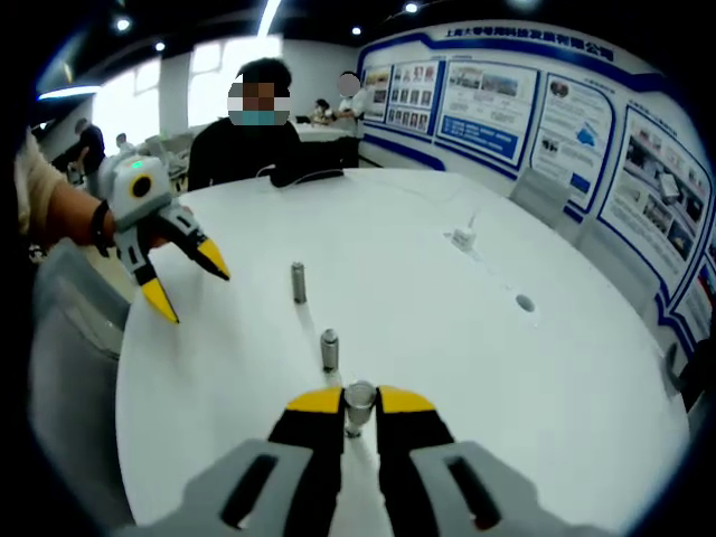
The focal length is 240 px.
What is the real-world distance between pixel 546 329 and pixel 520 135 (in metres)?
2.065

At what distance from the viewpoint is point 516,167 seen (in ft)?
5.280

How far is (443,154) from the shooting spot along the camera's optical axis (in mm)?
2355

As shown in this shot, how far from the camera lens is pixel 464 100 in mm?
1779

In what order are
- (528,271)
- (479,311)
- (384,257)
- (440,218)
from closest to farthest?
(479,311) → (384,257) → (528,271) → (440,218)

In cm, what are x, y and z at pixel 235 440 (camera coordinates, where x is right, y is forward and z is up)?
(-10.8, 14.4, -14.0)

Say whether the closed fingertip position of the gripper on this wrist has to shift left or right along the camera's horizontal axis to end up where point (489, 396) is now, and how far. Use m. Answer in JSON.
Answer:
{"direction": "right", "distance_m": 0.133}

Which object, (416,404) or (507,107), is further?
(507,107)

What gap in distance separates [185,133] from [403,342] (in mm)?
4791

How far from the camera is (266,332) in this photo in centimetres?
23.8

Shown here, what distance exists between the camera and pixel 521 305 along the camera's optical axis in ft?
1.041

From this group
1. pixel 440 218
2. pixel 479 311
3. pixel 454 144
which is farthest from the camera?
pixel 454 144

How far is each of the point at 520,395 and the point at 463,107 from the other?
2682mm

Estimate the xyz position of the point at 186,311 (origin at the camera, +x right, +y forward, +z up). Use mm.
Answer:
(-223, 238, -45)

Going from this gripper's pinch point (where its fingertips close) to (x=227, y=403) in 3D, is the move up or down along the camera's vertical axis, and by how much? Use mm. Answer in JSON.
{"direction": "down", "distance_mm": 55}

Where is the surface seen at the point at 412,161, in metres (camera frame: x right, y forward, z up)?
(0.692, 2.882, 1.564)

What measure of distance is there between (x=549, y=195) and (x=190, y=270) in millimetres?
1991

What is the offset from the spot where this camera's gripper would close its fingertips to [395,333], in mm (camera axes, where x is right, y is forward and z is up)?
(34, 133, -3)

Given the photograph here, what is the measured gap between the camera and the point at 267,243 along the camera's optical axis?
368mm

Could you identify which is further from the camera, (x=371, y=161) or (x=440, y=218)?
(x=371, y=161)

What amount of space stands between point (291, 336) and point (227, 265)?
0.550 ft

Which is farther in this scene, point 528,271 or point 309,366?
point 528,271

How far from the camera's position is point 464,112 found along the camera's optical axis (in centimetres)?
185.6

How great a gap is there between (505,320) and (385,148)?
12.116 feet

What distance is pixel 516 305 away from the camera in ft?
1.039

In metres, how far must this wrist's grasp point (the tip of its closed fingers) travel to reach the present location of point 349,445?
0.088

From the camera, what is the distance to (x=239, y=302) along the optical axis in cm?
26.5
